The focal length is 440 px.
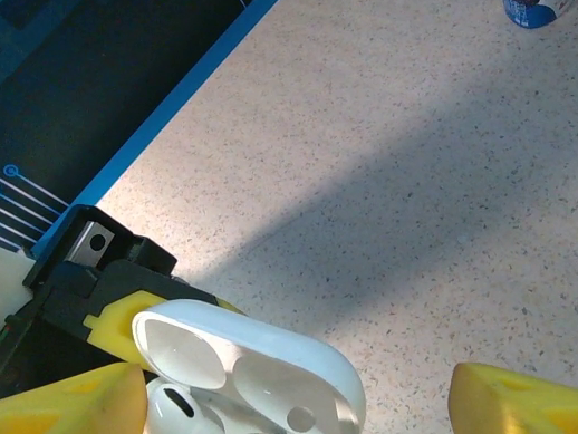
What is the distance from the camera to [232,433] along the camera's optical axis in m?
0.096

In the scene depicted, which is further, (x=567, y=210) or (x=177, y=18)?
(x=177, y=18)

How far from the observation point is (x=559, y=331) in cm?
28.4

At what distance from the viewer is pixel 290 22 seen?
2.052 ft

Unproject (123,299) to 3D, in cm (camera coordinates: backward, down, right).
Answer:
(-12.6, 2.4, -4.8)

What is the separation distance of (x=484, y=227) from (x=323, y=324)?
153mm

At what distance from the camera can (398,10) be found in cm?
52.8

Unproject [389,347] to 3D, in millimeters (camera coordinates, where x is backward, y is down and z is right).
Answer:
(-331, 100, 77)

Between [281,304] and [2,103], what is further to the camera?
[2,103]

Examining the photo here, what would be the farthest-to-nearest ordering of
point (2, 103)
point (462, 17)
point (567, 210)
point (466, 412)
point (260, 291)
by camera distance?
point (2, 103) > point (462, 17) > point (260, 291) > point (567, 210) > point (466, 412)

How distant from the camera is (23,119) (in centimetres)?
59.4

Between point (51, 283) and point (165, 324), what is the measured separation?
5.8cm

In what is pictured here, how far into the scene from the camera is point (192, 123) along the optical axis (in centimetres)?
61.3

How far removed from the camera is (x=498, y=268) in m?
0.324

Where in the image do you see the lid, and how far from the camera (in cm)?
(257, 370), 8.8 cm

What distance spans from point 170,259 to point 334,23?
1.623ft

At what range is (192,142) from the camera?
590 mm

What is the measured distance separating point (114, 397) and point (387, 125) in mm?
410
